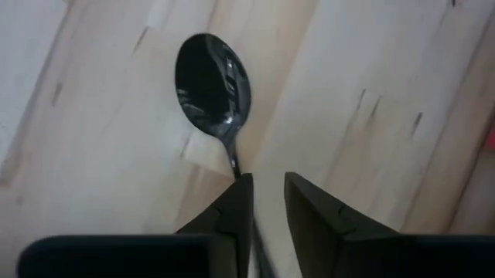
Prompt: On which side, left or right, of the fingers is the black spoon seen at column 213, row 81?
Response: left

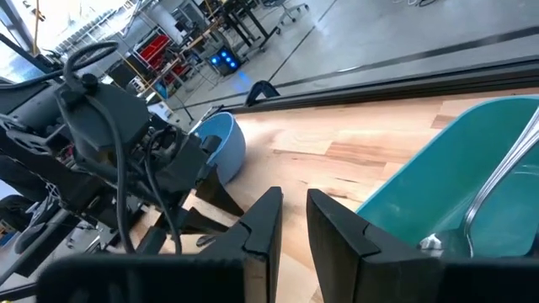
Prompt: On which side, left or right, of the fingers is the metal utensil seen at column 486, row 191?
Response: right

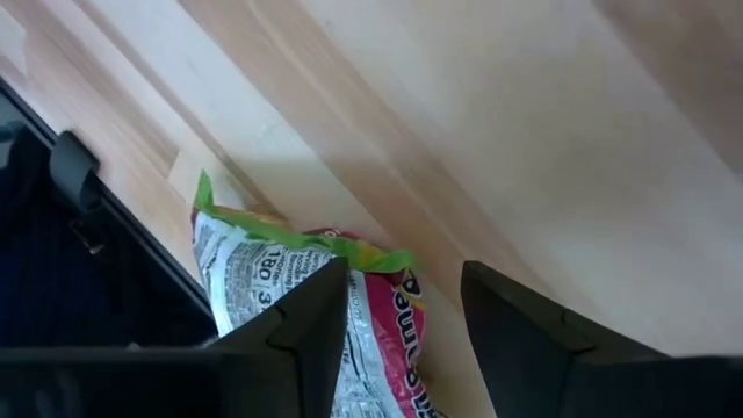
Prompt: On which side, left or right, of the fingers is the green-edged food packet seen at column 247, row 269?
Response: left

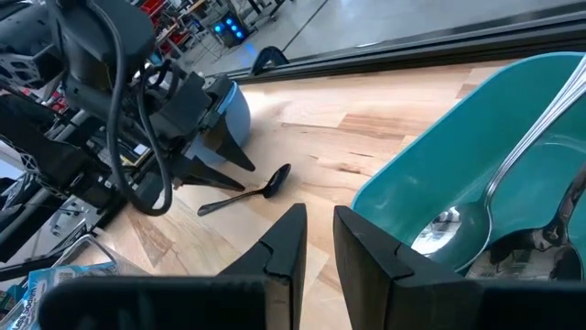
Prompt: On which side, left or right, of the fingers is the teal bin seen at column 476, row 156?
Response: right

